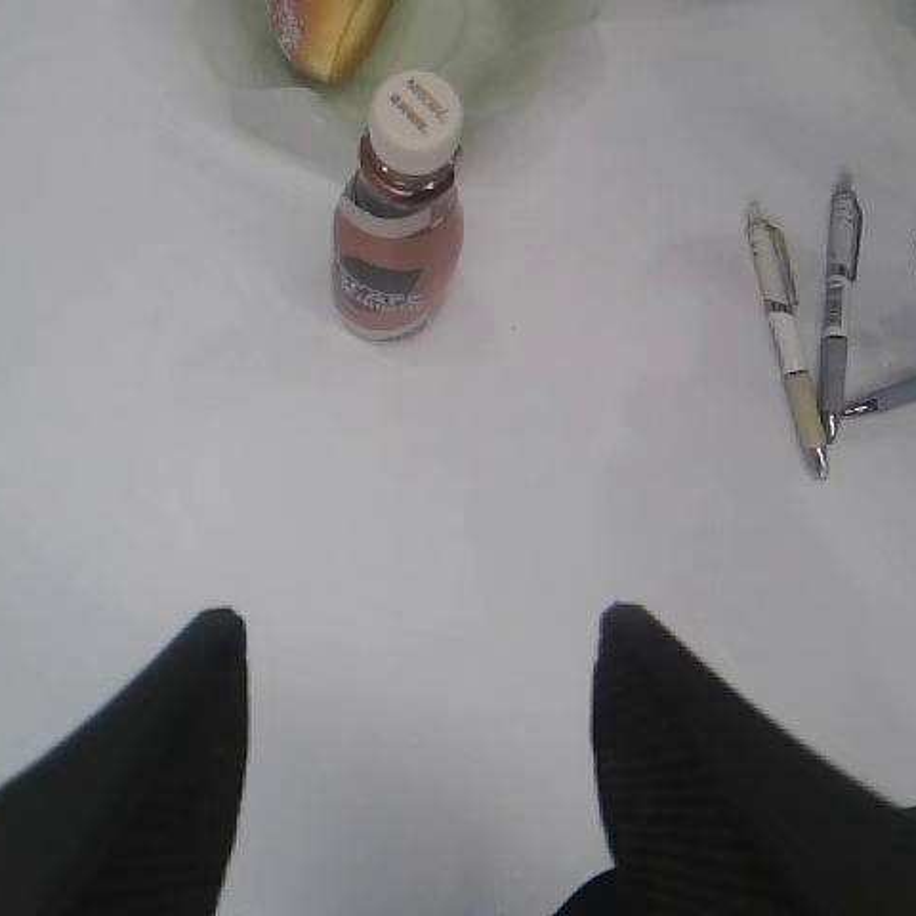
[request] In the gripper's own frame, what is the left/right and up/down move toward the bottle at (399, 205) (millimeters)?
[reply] Aligning the claw with the bottle at (399, 205) in gripper coordinates takes 5 mm to the left and 25 mm up.
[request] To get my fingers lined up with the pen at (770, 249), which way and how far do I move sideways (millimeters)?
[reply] For the pen at (770, 249): 188 mm to the right.
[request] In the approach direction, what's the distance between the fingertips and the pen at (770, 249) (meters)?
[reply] 0.398 m more.
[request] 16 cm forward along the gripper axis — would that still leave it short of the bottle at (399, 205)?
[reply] yep
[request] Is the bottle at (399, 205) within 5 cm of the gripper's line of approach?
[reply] yep
